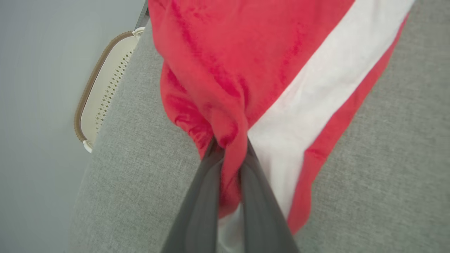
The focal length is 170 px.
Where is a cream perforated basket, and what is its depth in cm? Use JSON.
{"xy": [102, 81], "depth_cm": 44.0}
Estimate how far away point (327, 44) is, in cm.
12.0
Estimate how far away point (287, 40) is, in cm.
12.5
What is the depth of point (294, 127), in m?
0.113
